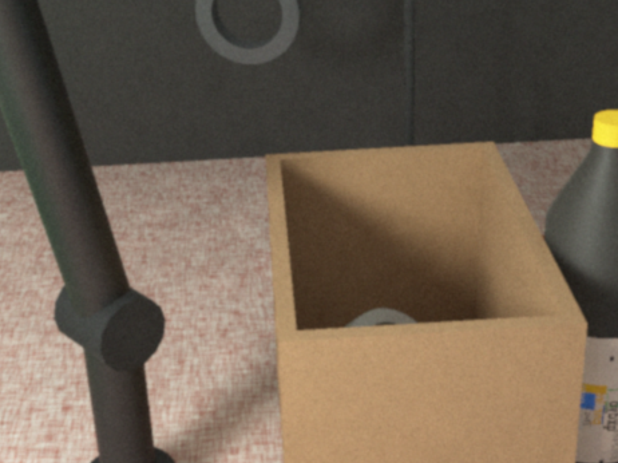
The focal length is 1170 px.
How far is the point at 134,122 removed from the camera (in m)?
1.524

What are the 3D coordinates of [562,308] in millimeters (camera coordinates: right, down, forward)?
(168, 51, 778)

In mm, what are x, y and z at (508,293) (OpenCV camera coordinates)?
(160, 50, 940)

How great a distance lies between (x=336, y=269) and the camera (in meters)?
1.062

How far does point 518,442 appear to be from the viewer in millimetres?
802

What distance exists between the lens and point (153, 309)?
85.1 centimetres

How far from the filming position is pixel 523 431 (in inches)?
31.43

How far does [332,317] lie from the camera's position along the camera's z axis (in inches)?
42.74

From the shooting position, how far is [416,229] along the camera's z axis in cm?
104.8

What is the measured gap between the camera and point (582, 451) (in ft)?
2.993
